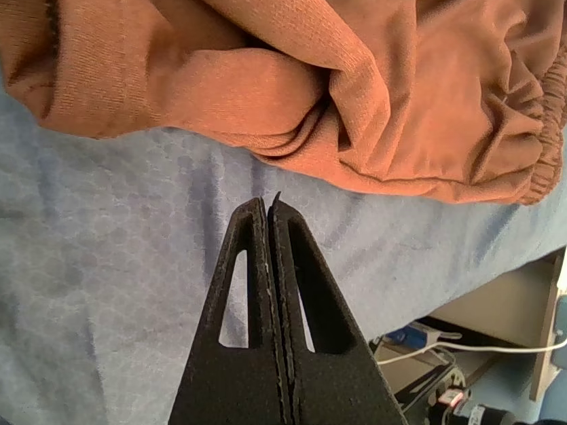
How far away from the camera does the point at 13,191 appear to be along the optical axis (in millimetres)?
130

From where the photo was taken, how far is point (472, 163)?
0.358 meters

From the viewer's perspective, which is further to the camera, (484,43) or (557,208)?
(557,208)

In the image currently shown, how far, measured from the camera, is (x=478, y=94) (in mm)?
343

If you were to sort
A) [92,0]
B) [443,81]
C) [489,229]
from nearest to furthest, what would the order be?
[92,0], [443,81], [489,229]

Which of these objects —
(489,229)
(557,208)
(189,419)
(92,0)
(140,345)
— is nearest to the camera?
(189,419)

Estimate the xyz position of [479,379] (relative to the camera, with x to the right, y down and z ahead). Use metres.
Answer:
(0.606, 0.523, 1.449)

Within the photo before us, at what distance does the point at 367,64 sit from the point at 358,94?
1.2 cm

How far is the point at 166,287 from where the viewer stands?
18.8 centimetres

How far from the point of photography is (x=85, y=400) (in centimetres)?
16.7

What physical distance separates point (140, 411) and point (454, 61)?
280 mm

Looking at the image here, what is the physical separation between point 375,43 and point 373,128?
1.96 inches

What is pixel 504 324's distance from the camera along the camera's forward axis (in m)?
1.399

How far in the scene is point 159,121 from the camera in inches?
5.44

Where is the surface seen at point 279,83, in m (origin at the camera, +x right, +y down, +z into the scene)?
(-0.002, -0.050, 0.175)

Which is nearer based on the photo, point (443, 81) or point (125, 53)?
point (125, 53)

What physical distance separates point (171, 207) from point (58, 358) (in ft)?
0.238

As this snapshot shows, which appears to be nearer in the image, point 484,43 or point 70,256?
point 70,256

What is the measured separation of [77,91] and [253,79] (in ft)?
0.224

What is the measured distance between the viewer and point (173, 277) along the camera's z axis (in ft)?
0.623

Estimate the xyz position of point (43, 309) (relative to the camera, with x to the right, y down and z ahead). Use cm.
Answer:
(-8.3, 3.4, 14.3)

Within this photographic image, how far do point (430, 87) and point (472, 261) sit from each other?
0.259 m

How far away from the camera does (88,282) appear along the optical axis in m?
0.155
